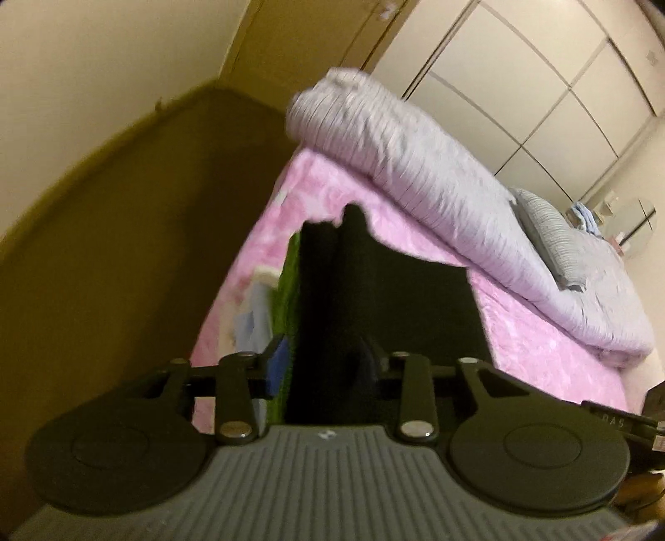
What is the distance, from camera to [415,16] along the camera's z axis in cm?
130.7

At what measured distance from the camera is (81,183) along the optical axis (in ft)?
2.925

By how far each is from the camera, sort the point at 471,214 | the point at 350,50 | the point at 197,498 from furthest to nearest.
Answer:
the point at 350,50, the point at 471,214, the point at 197,498

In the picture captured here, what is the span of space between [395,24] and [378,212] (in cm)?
145.2

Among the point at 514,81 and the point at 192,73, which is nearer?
the point at 192,73

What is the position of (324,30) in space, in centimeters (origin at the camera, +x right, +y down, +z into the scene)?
(-0.9, -135.4, 140.6)

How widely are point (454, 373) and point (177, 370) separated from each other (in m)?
0.088

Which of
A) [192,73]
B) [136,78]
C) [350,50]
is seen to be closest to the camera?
[136,78]

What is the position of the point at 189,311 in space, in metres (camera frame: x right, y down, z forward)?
(-0.417, 0.135, 0.881)

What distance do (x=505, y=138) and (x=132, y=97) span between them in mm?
2243

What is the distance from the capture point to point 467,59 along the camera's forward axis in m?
1.468

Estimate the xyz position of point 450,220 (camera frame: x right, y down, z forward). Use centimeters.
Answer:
(29.4, -11.0, 69.0)

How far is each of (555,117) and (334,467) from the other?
8.281ft

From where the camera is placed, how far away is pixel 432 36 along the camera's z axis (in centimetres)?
138.5

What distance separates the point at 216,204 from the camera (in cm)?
116.8

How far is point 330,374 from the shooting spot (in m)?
0.155

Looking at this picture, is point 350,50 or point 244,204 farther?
point 350,50

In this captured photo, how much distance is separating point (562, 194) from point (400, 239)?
232.4cm

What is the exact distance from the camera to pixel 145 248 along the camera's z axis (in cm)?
91.9

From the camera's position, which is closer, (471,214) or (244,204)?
(471,214)

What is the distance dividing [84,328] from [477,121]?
91.60 inches

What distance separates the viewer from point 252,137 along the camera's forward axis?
1536 millimetres

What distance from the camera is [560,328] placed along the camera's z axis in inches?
35.07
